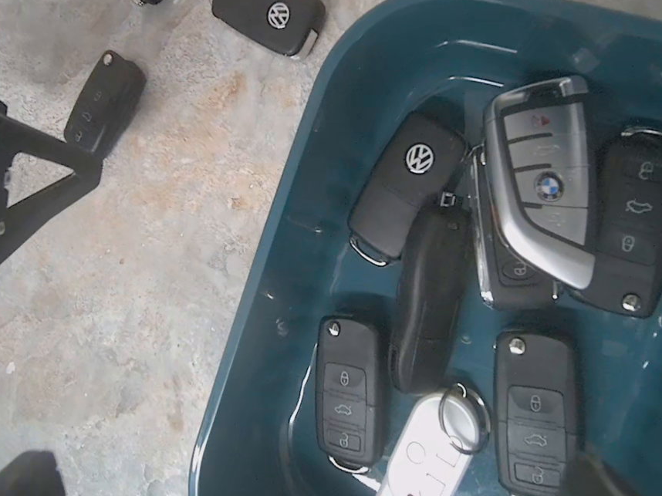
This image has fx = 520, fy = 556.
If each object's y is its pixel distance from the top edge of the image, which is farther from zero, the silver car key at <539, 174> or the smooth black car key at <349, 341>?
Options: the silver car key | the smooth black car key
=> the smooth black car key
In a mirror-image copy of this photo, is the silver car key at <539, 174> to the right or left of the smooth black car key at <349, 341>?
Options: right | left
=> left
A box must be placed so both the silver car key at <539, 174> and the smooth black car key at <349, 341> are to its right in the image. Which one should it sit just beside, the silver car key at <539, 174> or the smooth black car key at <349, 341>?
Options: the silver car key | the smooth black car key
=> the smooth black car key
